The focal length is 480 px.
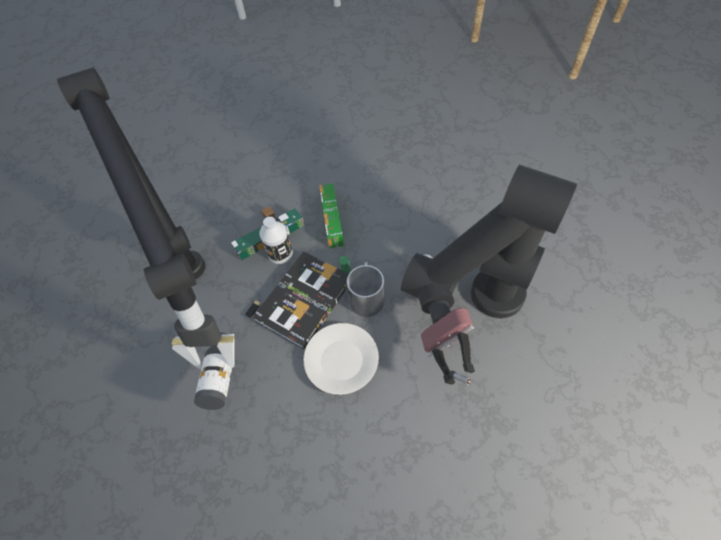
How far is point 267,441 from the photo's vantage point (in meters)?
1.08

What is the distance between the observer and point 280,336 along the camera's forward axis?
1206 mm

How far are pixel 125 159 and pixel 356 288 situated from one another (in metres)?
0.61

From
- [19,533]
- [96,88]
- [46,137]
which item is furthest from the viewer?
[46,137]

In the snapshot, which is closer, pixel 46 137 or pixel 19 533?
pixel 19 533

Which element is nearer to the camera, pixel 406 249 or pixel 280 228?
pixel 280 228

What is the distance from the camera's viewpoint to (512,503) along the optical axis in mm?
991

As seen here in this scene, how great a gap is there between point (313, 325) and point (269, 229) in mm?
266

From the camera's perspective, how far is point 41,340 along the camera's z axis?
1234 millimetres

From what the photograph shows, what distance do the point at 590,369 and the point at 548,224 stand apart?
1.436 feet

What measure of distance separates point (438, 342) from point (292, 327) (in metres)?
0.37

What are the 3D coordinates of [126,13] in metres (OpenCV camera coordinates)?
(-0.959, -1.056, 1.980)

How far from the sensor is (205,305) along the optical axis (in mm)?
1263

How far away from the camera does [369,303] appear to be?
116.0 cm

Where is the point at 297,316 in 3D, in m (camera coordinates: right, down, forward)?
(-0.157, 0.116, 1.207)

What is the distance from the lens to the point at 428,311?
1130 millimetres

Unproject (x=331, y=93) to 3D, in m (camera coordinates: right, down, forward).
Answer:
(-0.101, -0.611, 1.666)

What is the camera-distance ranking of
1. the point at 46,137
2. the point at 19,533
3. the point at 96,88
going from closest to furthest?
the point at 96,88 → the point at 19,533 → the point at 46,137

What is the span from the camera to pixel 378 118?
1.59m

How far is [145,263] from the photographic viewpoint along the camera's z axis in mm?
1341

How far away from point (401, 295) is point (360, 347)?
179 mm

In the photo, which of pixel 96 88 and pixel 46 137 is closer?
pixel 96 88

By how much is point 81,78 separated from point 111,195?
625 mm
